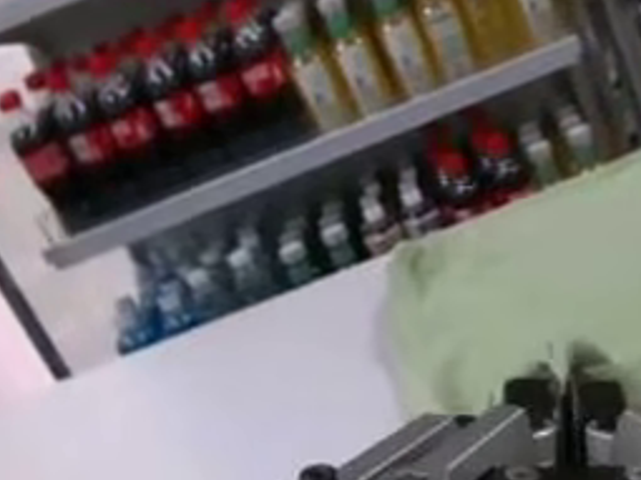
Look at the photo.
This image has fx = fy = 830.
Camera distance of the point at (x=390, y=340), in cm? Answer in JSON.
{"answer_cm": 41.4}
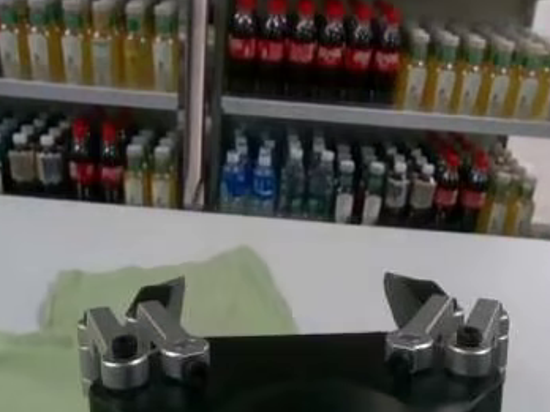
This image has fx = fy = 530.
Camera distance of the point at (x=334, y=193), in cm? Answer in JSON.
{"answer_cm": 141.1}
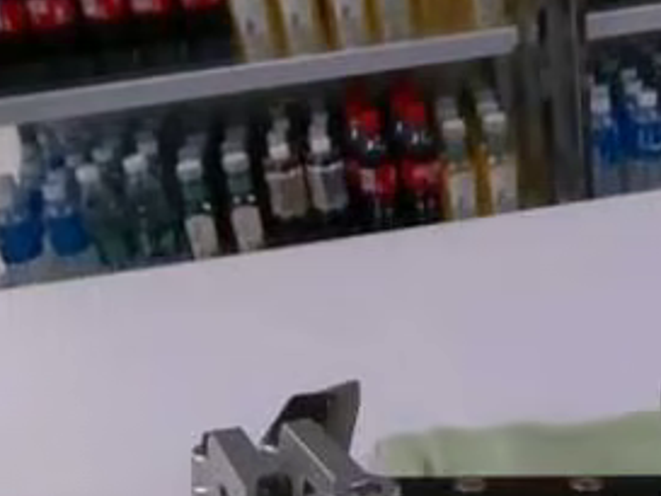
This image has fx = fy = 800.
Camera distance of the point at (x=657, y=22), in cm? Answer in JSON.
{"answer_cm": 121.5}
